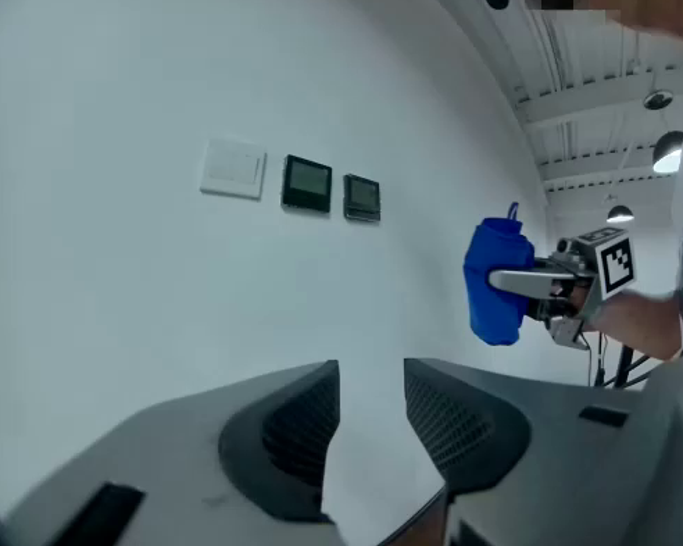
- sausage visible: no
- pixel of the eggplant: no eggplant in this image
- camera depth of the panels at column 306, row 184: 0.333 metres
